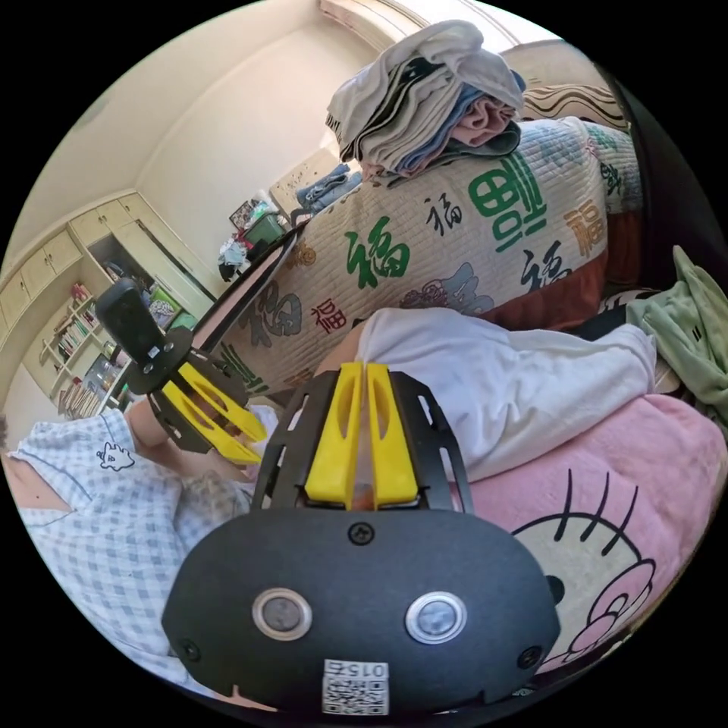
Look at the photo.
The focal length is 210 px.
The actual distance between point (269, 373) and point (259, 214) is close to 255 centimeters.
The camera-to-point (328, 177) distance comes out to 79 centimeters.
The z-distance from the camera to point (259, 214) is 197 centimeters.
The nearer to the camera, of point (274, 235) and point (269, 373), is point (269, 373).
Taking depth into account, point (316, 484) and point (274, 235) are 292 centimeters apart.
